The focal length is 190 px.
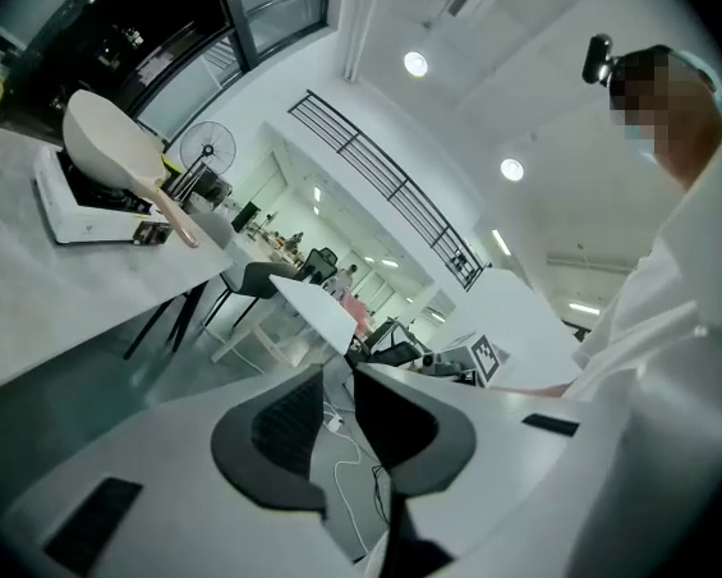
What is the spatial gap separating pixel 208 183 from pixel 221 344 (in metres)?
2.795

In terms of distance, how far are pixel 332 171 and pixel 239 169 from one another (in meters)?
2.340

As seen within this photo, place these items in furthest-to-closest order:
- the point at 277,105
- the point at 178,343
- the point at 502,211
the point at 502,211 → the point at 277,105 → the point at 178,343

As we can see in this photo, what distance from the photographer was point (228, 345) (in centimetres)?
108.2

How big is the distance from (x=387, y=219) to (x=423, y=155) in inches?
75.08

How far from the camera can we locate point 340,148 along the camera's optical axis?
3.480 meters

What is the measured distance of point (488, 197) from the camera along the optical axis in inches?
170.36

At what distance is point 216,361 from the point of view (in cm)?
110.4

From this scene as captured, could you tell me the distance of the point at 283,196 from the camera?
19.028ft

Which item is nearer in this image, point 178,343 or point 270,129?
point 178,343

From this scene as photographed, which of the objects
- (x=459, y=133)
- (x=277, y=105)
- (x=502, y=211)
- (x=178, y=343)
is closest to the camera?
(x=178, y=343)

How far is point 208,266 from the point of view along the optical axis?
56.1 centimetres

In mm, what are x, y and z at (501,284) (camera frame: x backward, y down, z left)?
(-3986, -61, -3239)

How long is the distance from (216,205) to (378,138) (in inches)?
146.78

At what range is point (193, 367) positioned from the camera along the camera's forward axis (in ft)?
3.054

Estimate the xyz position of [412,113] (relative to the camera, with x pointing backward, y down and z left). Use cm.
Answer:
(-351.9, -413.4, -131.9)

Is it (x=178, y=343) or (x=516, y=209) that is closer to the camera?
(x=178, y=343)

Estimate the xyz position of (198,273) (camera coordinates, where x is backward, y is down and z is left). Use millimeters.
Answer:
(-479, -43, 501)

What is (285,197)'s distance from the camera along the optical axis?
5830mm

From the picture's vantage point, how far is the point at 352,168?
3618 mm

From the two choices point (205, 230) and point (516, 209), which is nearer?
point (205, 230)

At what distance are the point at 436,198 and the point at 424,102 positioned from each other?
2.299m

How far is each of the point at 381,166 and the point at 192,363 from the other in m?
4.520
